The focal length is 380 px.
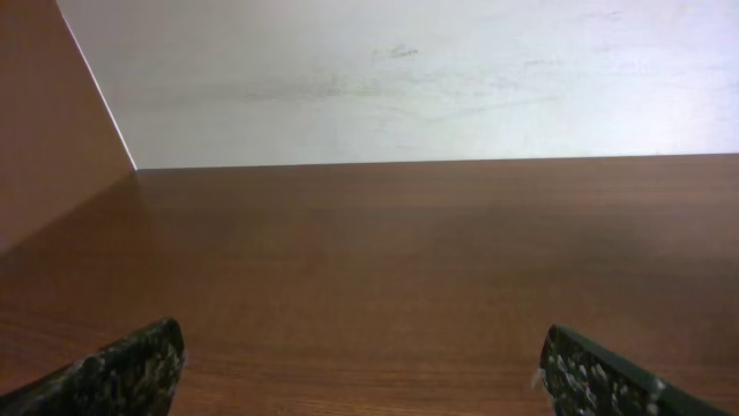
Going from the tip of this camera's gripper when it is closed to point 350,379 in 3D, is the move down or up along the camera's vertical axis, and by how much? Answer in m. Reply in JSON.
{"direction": "down", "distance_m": 0.097}

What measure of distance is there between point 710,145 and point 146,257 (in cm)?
81.0

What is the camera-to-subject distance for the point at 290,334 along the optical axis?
0.330 m

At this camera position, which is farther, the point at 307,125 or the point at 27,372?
the point at 307,125

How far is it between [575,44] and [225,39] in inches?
20.04

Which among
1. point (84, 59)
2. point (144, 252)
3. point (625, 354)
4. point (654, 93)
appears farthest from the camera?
point (84, 59)

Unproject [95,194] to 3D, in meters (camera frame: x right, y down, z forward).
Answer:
(-0.462, -0.024, 0.623)

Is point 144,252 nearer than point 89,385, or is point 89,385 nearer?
point 89,385

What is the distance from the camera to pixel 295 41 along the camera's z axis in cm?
55.9

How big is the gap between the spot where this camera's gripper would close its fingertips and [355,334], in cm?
24.2

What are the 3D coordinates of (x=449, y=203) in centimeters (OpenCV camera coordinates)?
(10.6, -0.7, 50.2)

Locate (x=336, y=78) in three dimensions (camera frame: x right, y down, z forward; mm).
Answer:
(-52, -203, 581)

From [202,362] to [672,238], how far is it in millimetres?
481

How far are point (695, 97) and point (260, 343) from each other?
656mm

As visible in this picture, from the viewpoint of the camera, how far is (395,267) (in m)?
0.399

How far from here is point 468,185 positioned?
0.543 metres

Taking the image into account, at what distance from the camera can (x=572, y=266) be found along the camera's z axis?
37.3cm

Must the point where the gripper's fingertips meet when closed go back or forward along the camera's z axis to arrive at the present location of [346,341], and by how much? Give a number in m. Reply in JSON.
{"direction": "forward", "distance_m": 0.223}

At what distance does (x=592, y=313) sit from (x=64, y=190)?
2.345 ft

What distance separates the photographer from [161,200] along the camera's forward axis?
592mm

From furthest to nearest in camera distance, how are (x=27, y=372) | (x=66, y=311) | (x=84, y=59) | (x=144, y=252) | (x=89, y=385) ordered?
(x=84, y=59), (x=144, y=252), (x=66, y=311), (x=27, y=372), (x=89, y=385)

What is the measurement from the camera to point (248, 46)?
0.572 meters

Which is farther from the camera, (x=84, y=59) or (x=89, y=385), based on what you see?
(x=84, y=59)

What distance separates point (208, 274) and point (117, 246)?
0.165 metres

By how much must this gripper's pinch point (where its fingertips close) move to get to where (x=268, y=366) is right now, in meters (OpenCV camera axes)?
(-0.082, 0.095, 0.208)

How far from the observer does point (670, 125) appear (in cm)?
55.2

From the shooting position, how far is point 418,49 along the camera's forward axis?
0.544 metres
